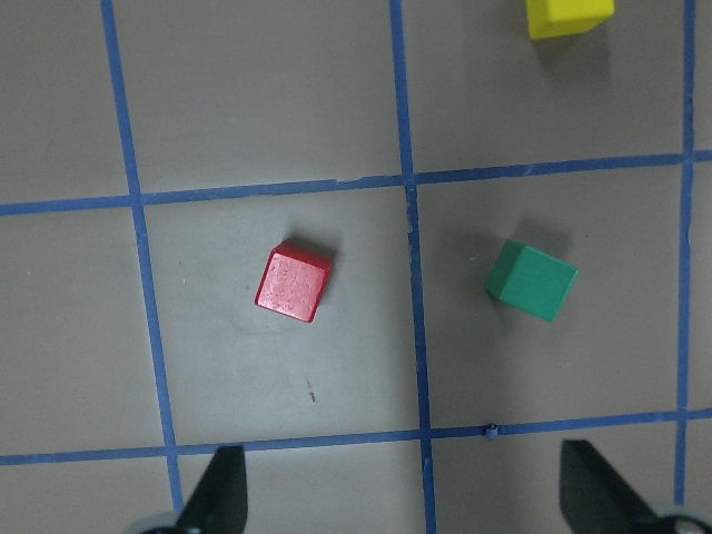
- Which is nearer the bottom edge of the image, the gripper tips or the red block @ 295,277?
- the gripper tips
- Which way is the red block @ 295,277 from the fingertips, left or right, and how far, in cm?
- 6.5 centimeters left
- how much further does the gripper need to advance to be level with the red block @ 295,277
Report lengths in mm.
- about 252 millimeters
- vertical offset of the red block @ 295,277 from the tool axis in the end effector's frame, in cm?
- 2.2 centimeters up
